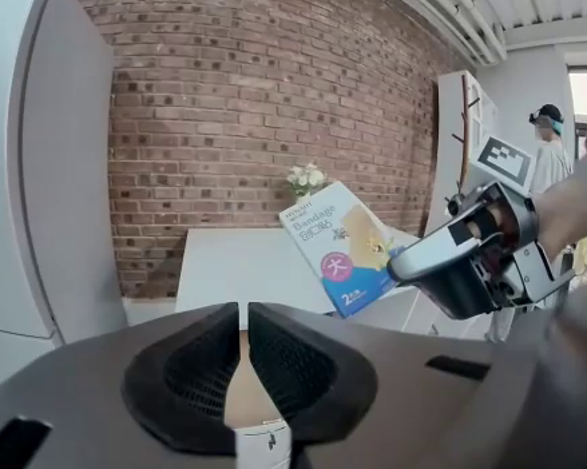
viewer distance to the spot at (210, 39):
61 cm
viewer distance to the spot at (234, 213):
94 cm
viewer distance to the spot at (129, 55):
47 cm
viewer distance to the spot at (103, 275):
57 cm
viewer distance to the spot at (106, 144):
51 cm
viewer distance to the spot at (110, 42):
40 cm
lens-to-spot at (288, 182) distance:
101 cm
